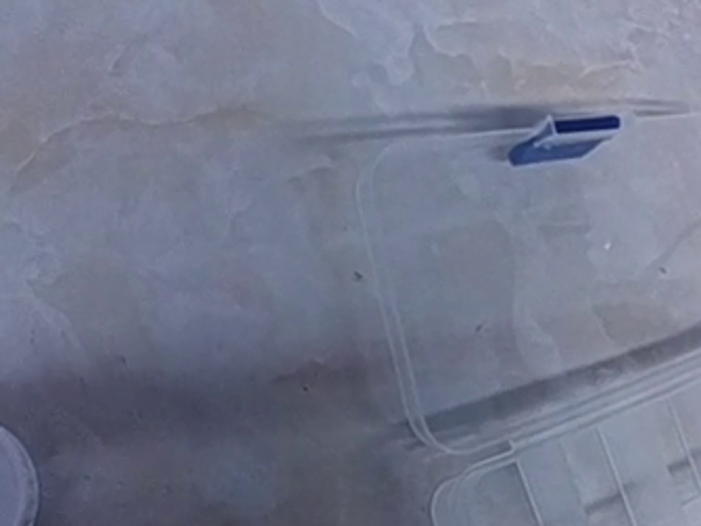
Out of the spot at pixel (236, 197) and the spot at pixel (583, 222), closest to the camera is the spot at pixel (236, 197).
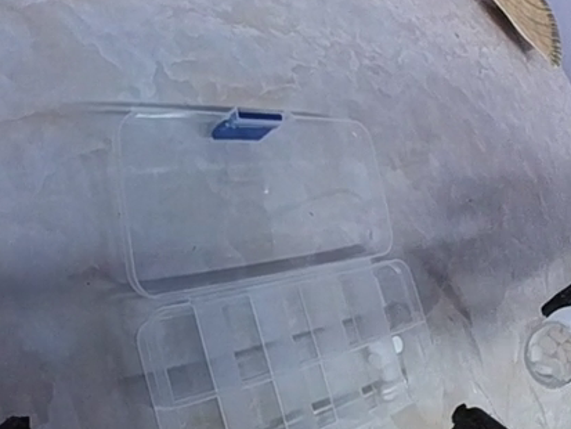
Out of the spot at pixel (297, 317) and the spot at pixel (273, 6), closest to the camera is the spot at pixel (297, 317).
